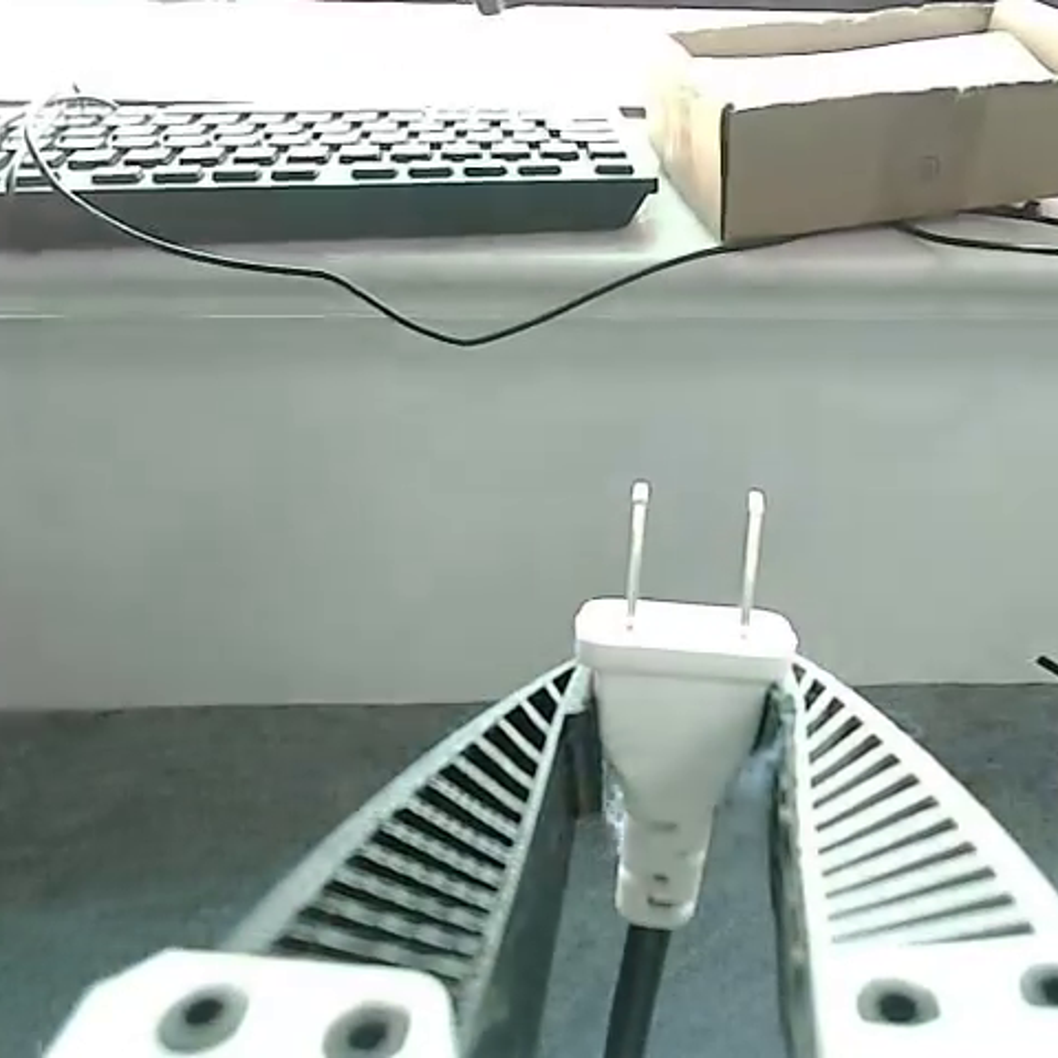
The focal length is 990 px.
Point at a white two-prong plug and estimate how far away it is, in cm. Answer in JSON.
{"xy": [684, 671], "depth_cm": 12.5}
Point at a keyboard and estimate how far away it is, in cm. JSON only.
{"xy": [188, 175], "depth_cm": 34.8}
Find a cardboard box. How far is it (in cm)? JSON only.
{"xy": [781, 142], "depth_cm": 36.2}
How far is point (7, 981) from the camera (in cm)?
42.0
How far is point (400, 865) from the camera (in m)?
0.094
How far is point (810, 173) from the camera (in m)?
0.373
